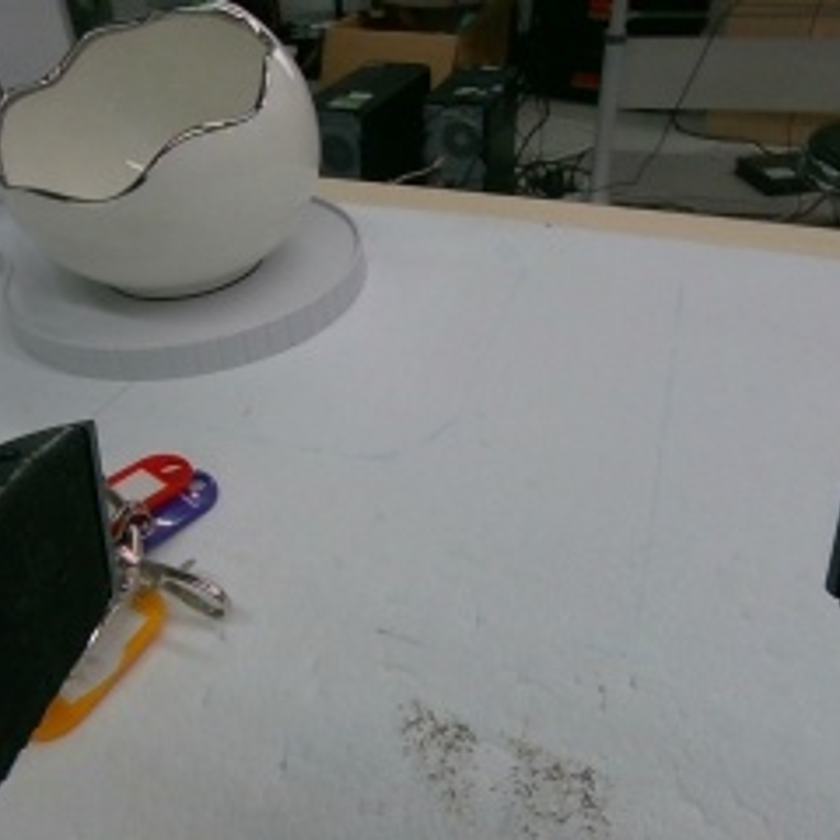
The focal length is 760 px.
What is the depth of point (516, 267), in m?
0.363
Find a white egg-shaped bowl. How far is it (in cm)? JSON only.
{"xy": [162, 85], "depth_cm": 35.1}
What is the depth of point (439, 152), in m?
1.717
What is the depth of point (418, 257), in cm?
37.7
